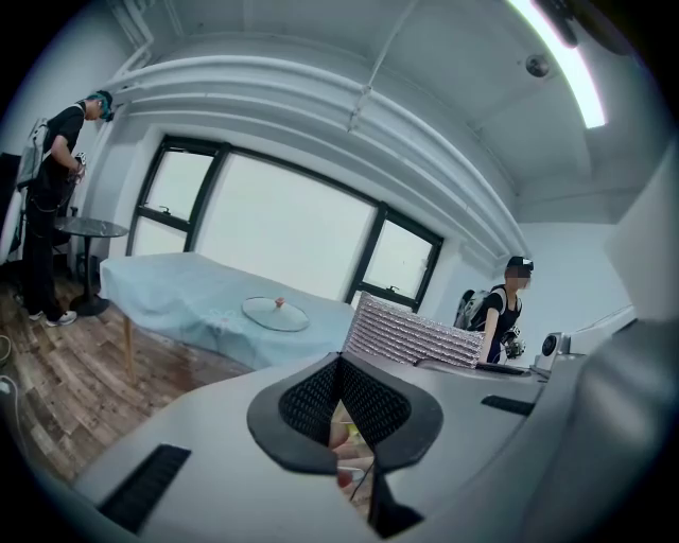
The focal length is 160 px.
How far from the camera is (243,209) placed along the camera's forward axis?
1.364m

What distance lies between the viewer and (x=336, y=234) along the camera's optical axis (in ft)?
5.235

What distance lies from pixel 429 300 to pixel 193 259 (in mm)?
2240

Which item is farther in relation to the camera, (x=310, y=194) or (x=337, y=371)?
(x=310, y=194)

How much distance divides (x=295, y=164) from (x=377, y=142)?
0.785 meters

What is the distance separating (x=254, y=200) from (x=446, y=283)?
85.47 inches

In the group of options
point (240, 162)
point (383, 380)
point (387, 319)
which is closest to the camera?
point (383, 380)

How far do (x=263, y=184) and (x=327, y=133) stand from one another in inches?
29.91

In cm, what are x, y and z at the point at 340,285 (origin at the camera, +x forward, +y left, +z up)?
(167.8, -1.9, -13.9)

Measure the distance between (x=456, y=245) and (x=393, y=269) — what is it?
0.807 m

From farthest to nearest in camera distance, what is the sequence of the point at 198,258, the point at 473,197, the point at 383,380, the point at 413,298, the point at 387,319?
the point at 413,298
the point at 473,197
the point at 198,258
the point at 387,319
the point at 383,380

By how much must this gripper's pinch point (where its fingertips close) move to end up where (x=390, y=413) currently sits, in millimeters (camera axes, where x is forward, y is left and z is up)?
(-54, -16, -10)

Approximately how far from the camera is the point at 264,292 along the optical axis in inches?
34.35

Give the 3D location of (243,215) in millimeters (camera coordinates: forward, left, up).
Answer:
(1374, 917, 553)

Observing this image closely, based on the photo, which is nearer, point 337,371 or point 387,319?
point 337,371

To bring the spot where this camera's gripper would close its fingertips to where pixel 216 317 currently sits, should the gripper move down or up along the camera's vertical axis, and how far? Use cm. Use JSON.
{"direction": "down", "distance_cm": 9.5}

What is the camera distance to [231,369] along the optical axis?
0.443 metres

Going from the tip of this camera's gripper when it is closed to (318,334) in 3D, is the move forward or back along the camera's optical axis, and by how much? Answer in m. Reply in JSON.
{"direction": "forward", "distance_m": 0.530}

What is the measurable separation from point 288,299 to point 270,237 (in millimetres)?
826

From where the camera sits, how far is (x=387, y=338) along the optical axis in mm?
136

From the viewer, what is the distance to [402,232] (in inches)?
67.10

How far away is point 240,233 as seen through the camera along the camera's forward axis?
1.390 metres

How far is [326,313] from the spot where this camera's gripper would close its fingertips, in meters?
0.837

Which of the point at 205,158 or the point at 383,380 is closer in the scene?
the point at 383,380

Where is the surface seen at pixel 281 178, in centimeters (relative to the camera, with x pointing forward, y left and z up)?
(140.2, 55.8, 93.0)

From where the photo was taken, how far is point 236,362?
1.466 ft

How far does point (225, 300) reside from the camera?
22.77 inches
